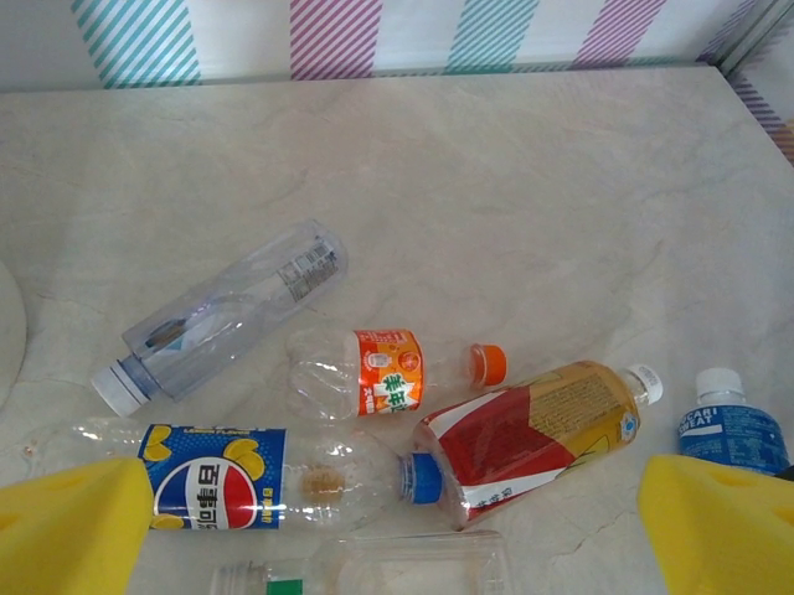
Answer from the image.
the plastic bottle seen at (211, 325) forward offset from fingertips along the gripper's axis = 20.6 centimeters
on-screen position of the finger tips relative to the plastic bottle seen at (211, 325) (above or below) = below
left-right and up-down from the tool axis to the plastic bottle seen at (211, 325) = 11.5 centimeters to the left and 8.0 centimeters down
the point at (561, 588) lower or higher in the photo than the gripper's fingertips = lower
